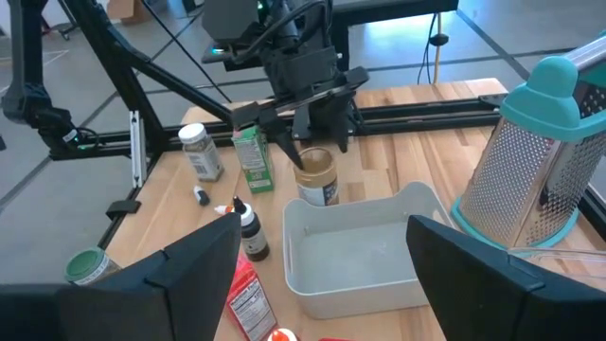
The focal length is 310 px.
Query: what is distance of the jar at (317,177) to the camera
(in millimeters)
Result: Approx. 406 mm.
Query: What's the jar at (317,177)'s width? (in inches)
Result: Approx. 2.2 in.
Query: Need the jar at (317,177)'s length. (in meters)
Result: Approx. 0.083 m.
